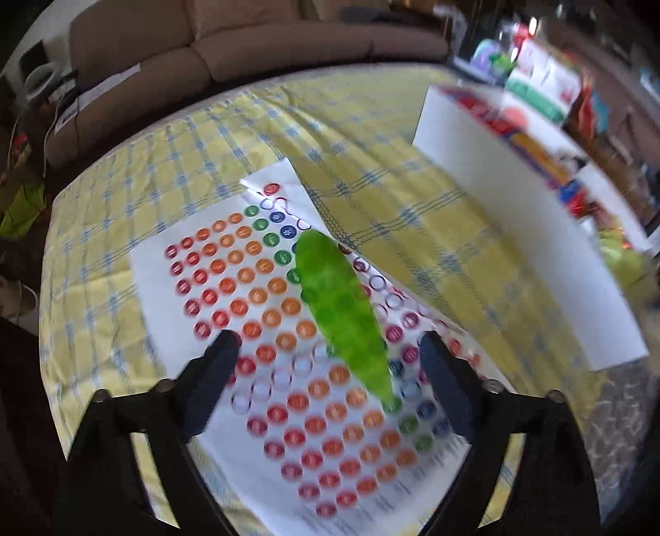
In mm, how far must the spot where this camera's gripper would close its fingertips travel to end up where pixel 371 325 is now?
25

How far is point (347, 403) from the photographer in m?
0.117

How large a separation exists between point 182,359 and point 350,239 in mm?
128

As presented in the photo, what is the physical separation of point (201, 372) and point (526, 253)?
0.234 meters

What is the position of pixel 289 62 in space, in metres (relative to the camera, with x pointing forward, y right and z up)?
(0.641, -0.129, 0.679)

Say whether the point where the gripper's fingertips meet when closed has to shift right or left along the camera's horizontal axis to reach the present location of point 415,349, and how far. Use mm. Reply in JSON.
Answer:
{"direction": "right", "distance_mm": 49}

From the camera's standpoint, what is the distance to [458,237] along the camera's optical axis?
0.566 ft

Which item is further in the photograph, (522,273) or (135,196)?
(135,196)

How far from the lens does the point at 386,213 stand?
178 mm

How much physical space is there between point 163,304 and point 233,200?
0.297ft

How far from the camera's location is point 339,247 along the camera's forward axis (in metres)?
0.160

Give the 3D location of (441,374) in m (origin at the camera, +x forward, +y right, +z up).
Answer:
(0.086, 0.044, -0.043)

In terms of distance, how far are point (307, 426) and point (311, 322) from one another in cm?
5.7

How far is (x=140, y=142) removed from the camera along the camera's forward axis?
0.753 feet

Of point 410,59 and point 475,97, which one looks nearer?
point 475,97

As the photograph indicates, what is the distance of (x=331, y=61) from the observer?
0.703 metres

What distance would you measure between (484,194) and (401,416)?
7.26 inches

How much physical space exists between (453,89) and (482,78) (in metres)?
0.448

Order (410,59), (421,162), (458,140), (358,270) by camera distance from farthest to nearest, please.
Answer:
(410,59), (421,162), (458,140), (358,270)

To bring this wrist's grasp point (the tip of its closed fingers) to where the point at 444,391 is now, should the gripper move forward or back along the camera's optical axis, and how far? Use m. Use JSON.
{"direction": "back", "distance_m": 0.049}

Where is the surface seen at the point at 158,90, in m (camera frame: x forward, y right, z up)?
(0.479, -0.491, 0.511)

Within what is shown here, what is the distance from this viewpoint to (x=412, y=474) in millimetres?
97

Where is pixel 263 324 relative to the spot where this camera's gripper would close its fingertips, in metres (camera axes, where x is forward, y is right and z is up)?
(0.004, -0.035, 0.003)

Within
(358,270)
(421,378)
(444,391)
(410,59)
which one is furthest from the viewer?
(410,59)

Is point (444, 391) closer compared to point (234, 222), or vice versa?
point (444, 391)

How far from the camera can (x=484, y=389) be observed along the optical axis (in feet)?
0.221

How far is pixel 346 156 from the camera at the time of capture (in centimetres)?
20.6
